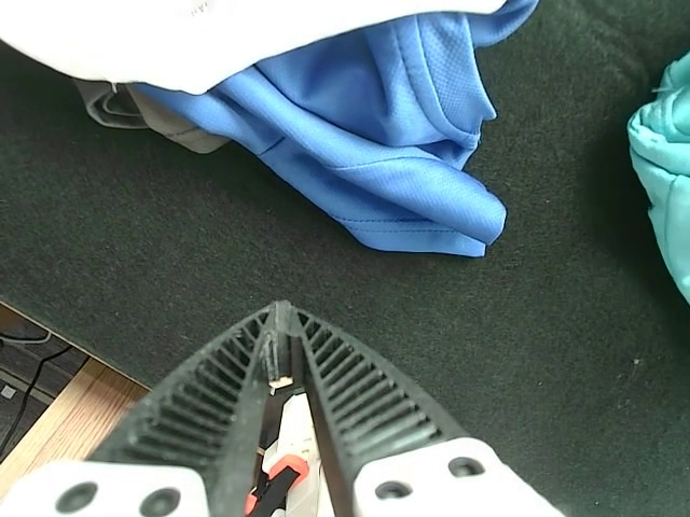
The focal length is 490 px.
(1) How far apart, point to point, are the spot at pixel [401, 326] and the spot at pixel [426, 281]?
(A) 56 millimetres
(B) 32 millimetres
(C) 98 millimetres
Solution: (B)
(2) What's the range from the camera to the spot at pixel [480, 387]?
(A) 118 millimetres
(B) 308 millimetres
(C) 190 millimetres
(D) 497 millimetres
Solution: (B)
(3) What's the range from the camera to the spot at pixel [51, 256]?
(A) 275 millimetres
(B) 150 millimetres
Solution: (A)
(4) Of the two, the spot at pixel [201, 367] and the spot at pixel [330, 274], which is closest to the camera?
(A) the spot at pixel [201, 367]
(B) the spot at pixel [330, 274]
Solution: (A)
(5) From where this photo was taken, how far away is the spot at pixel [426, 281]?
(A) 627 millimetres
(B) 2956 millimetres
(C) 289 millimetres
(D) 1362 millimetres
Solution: (C)
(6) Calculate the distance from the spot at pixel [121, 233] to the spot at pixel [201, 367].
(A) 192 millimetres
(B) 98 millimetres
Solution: (A)
